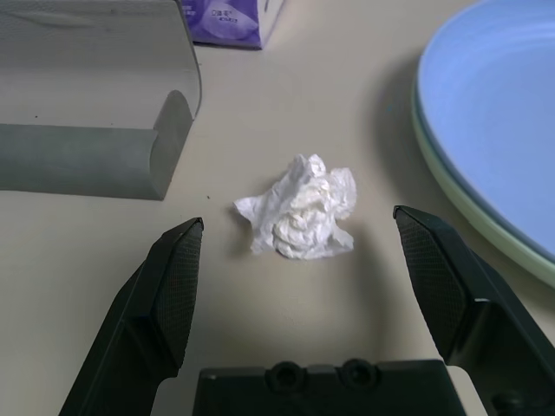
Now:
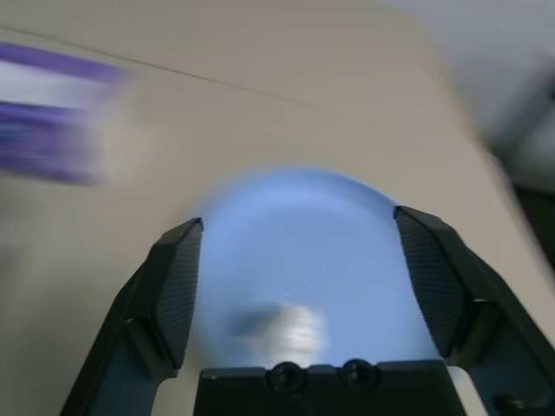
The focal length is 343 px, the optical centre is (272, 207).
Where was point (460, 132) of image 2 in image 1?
out of view
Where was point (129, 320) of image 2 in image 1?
on the gripper
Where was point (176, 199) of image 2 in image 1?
[382, 75]
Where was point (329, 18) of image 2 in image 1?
out of view
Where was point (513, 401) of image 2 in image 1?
on the gripper
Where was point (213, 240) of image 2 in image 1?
[451, 109]
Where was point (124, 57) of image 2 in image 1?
out of view
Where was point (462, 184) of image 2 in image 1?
out of view
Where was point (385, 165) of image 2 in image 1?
out of view
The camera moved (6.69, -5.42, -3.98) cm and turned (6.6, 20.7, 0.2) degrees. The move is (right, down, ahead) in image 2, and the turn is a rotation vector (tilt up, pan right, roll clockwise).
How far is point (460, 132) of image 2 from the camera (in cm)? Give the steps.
Match in image 1: out of view, so can't triangulate
Estimated depth: about 46.1 cm
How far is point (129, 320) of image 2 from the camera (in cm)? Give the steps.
Match in image 1: it moves with the camera, so can't triangulate
Estimated depth: about 7.8 cm
